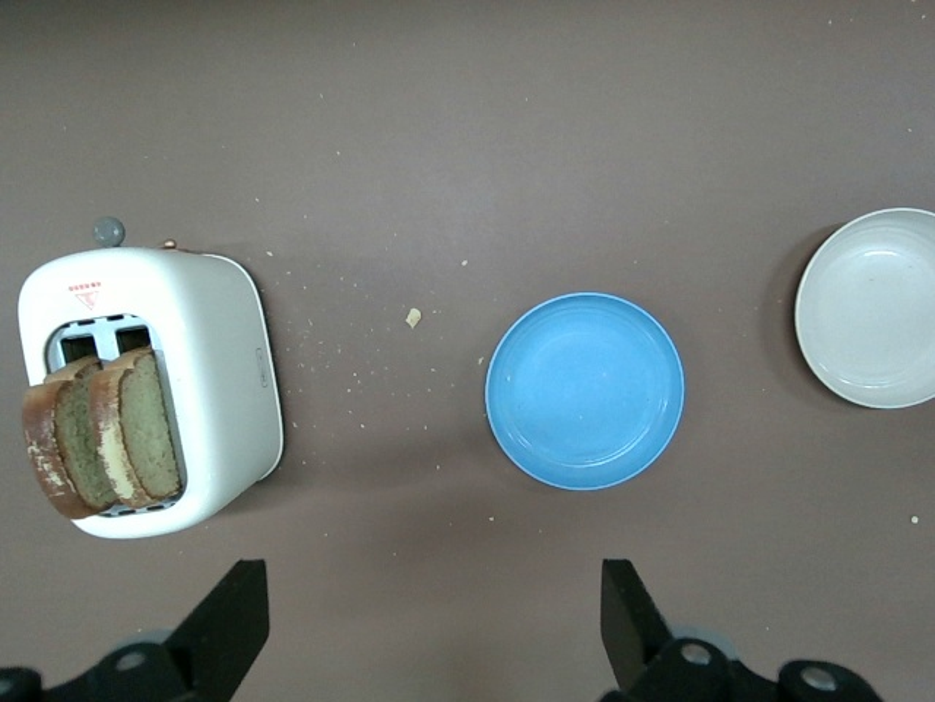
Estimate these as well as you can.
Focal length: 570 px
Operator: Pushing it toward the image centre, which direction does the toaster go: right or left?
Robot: right
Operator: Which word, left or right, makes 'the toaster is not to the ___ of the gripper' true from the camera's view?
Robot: right
